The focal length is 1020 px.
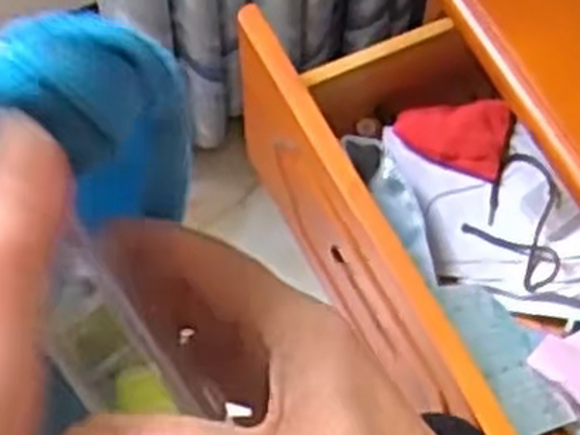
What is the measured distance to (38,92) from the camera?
220mm

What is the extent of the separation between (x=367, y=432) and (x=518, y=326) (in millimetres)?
586

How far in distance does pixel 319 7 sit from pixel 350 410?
36.20 inches

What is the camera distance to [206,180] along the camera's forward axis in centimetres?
130.3

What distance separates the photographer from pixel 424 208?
0.877 metres

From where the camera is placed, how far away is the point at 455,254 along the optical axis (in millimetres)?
869

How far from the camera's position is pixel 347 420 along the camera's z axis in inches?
10.16

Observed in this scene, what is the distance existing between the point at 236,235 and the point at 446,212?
1.461ft

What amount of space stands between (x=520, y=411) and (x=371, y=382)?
522mm

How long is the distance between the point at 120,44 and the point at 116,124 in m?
0.018

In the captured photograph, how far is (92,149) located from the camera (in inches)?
9.41

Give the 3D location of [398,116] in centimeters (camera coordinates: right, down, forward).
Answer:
(9.6, -8.7, 90.4)

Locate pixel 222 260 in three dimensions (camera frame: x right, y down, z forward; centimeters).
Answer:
(-1.9, 1.2, 29.2)

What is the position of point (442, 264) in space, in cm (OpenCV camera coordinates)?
(13.0, 4.0, 86.3)

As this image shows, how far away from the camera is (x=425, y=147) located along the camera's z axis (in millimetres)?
889

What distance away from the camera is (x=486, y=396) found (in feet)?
2.066

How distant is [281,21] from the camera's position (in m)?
1.103

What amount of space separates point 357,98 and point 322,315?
64.8 cm
